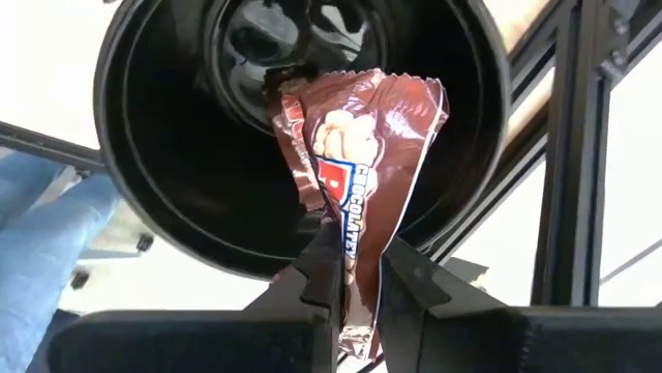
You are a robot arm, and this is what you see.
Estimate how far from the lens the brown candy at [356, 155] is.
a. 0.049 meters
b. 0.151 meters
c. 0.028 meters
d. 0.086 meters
d
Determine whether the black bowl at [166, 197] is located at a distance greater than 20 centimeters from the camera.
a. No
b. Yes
a
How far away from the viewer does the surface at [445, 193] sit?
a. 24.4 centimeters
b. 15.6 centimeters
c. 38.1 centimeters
b
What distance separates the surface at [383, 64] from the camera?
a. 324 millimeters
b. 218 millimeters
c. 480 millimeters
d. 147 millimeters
b
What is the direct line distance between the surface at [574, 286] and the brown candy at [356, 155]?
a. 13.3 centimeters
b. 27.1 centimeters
a
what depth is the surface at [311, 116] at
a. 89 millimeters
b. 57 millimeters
a
